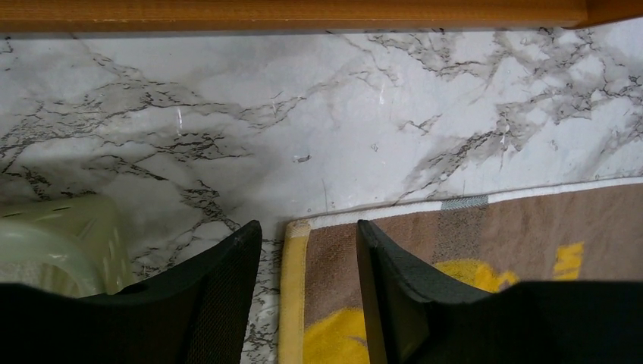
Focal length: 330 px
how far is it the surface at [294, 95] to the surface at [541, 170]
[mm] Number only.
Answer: 223
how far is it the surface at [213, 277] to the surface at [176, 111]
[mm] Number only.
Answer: 101
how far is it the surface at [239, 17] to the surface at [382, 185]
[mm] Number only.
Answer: 126
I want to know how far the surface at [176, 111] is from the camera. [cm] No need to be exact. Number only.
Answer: 16
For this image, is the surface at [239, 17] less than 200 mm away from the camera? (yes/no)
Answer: yes
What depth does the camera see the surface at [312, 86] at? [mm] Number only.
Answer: 178
